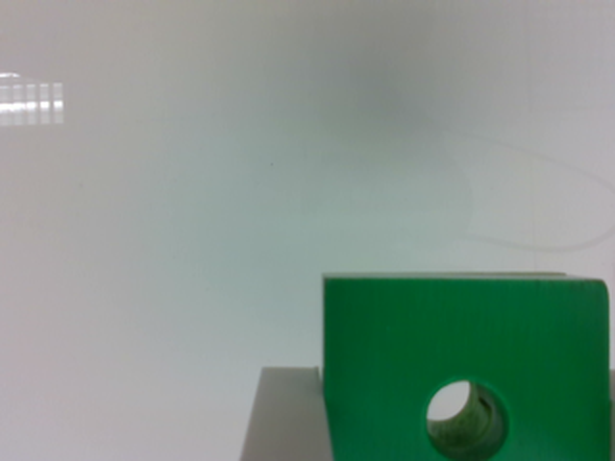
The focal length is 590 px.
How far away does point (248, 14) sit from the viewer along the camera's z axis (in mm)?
255

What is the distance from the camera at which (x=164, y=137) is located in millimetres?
256

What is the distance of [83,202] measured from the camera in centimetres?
25.7

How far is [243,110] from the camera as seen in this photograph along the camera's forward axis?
0.839 ft

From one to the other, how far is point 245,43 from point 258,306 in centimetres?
11.4

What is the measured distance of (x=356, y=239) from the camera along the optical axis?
0.257m

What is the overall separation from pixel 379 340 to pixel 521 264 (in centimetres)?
17.1

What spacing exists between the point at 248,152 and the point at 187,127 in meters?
0.029

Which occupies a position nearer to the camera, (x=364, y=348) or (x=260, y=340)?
(x=364, y=348)

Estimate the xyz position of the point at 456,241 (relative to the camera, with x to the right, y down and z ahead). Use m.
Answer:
(0.064, 0.005, 0.257)

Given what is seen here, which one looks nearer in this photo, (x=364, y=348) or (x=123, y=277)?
(x=364, y=348)

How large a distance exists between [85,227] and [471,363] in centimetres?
19.8

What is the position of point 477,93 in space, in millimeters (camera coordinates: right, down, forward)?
(73, -59, 255)

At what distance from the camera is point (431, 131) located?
0.839 ft

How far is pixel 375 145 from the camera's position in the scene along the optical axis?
256mm

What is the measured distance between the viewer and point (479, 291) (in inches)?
4.22

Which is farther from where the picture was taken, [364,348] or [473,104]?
[473,104]

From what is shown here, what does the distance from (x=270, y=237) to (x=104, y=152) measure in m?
0.080

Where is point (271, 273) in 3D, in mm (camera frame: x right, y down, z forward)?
(-16, 19, 257)

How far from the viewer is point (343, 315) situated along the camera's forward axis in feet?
0.351
